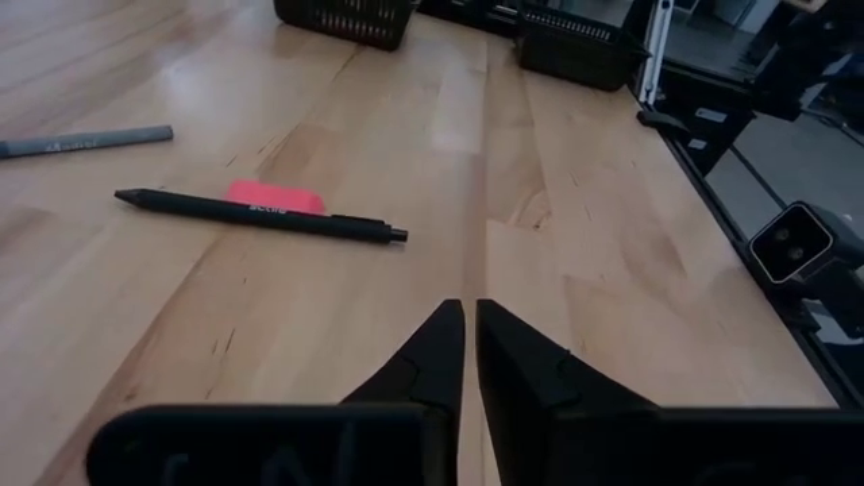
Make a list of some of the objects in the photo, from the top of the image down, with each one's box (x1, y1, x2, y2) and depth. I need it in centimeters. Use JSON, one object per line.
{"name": "black plastic basket", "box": [516, 3, 649, 92], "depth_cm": 50.1}
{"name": "gray marker", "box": [0, 126, 174, 159], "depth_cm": 23.4}
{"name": "pink eraser", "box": [227, 180, 325, 215], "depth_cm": 23.6}
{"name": "black pen", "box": [115, 189, 408, 244], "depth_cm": 23.3}
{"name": "black camera", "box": [748, 201, 864, 338], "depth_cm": 26.7}

